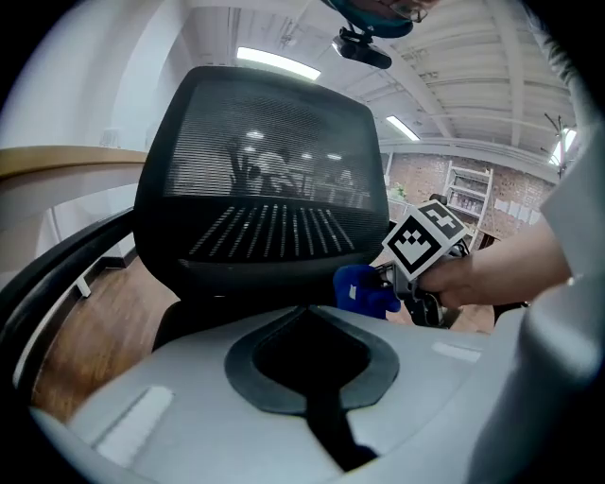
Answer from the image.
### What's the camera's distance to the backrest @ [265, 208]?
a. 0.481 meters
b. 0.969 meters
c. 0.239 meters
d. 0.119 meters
c.

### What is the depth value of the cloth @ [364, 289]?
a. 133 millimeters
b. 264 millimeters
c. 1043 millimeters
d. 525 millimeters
b.

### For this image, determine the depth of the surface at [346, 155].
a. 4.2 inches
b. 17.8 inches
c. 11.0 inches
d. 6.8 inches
c.

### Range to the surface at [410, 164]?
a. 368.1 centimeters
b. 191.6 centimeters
a.

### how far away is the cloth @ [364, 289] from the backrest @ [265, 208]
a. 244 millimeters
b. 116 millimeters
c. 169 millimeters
a.

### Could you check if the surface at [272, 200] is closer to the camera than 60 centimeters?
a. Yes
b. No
a.

